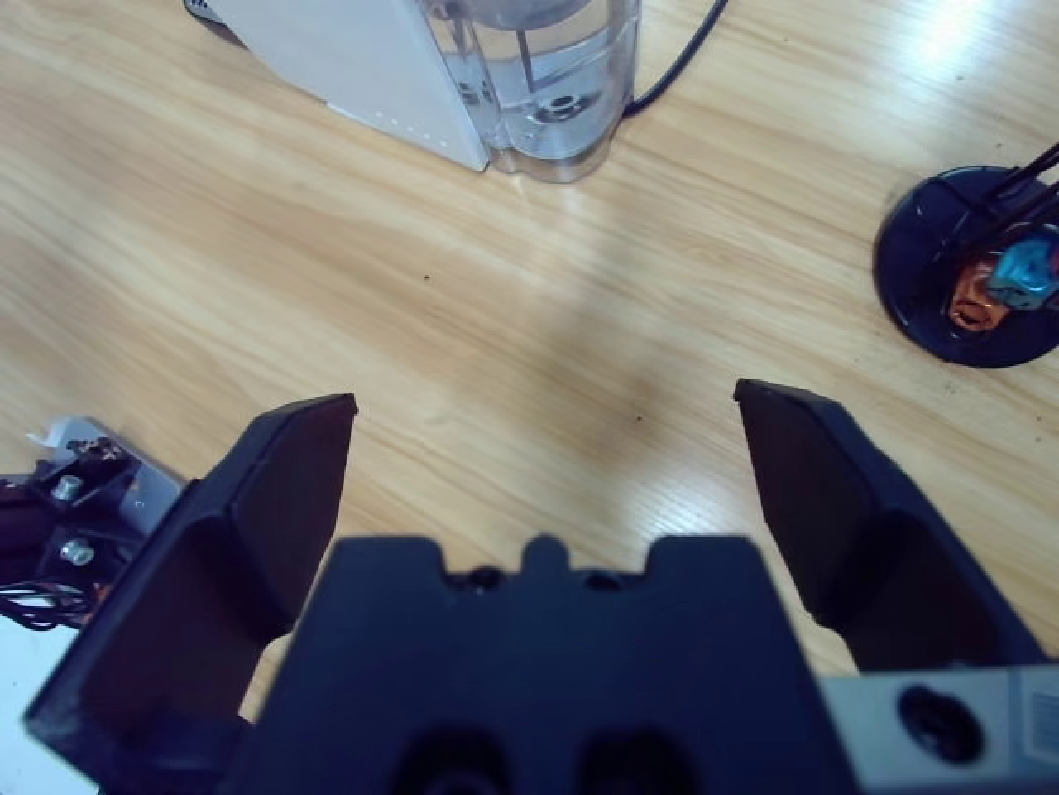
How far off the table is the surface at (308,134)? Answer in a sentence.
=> Its height is 0.0 in.
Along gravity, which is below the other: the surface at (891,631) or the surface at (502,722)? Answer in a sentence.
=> It's the surface at (891,631).
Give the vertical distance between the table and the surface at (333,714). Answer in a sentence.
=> It's 9.9 in up.
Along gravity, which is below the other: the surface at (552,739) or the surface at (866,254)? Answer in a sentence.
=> It's the surface at (866,254).
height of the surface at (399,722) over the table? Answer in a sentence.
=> It's 9.9 in up.
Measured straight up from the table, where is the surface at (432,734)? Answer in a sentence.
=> It's 9.9 in up.
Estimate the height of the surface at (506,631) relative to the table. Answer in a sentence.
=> Its height is 9.6 in.
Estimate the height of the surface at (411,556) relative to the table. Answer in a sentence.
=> It's 9.4 in up.
